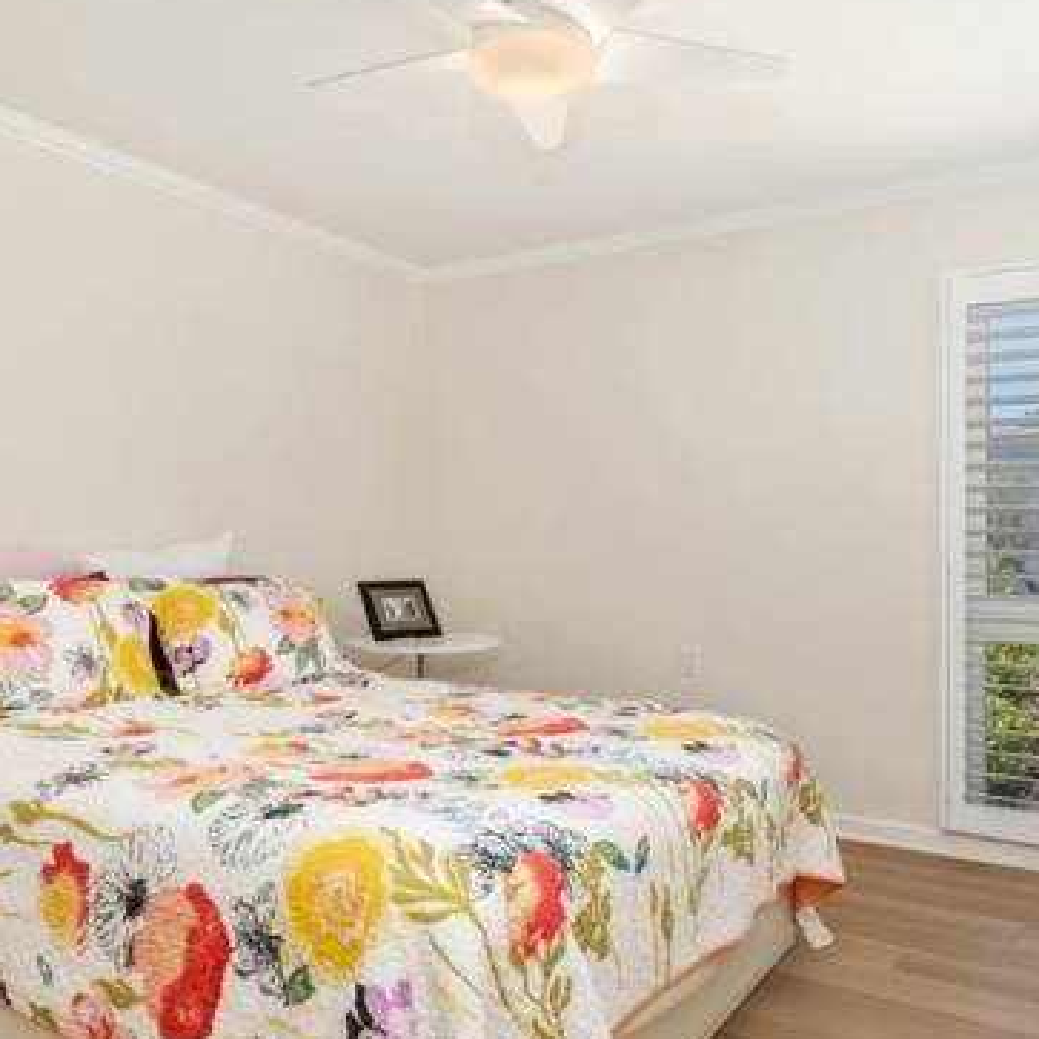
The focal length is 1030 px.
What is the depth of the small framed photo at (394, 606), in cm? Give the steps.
Edge pixels: (362, 611), (436, 611)
Real size ~ 32.1 cm
Size in the image = 436 - 362 = 74 px
Depth = focal length * real size / size in the image = 1030 * 32.1 / 74 = 446.8 cm
